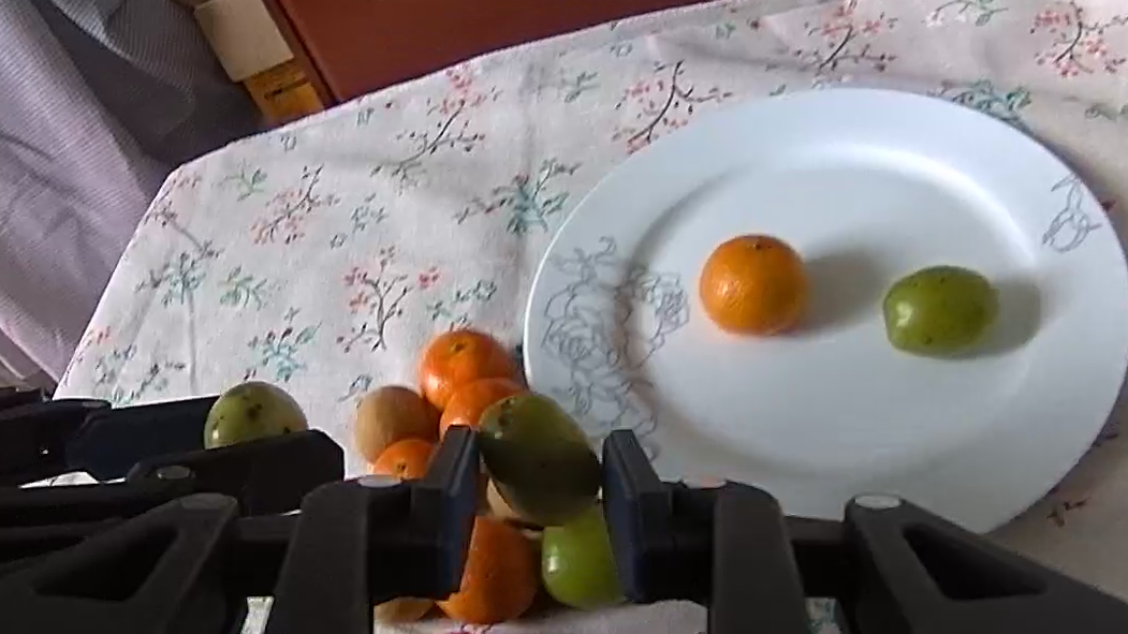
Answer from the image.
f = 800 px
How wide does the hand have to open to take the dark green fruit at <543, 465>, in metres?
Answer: 0.018 metres
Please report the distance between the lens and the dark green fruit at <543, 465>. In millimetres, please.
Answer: 137 millimetres
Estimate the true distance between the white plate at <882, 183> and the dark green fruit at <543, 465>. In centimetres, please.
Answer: 20.4 centimetres
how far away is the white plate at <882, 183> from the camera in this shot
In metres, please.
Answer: 0.282 metres
